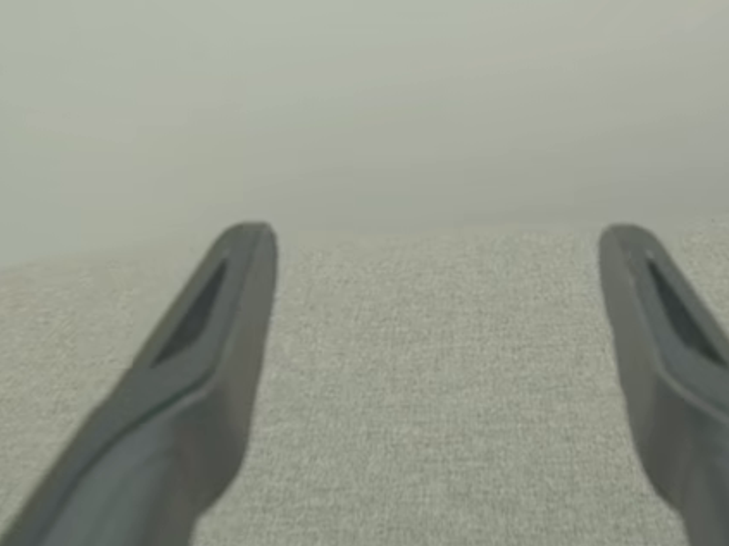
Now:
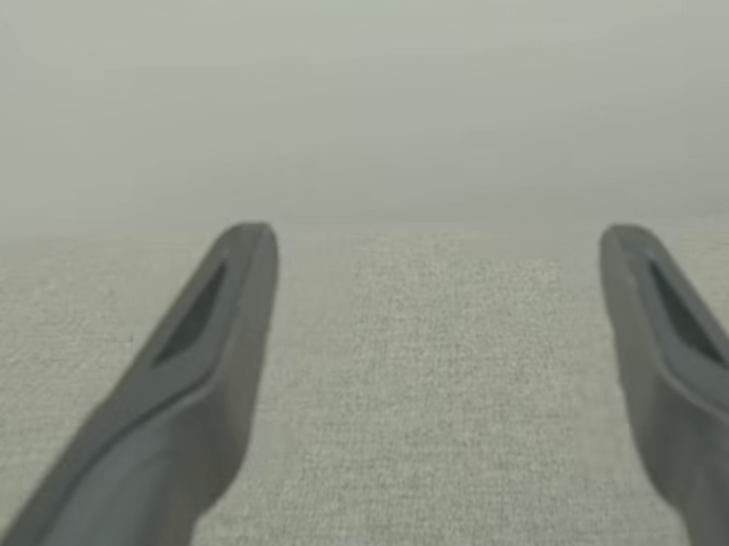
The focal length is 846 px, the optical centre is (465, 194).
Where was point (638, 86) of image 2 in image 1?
[675, 91]
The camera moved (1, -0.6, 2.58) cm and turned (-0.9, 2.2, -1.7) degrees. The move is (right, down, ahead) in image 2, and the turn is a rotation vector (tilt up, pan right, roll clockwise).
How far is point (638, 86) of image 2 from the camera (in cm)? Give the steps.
Same point in image 1: (675, 91)
Lens distortion: small
Without the rotation = (675, 91) rotated by (0.9, -2.2, 1.7) degrees = (644, 84)
Disparity in x = 644 - 638 = 6 px, too small to triangulate
Depth ≈ 70.5 cm
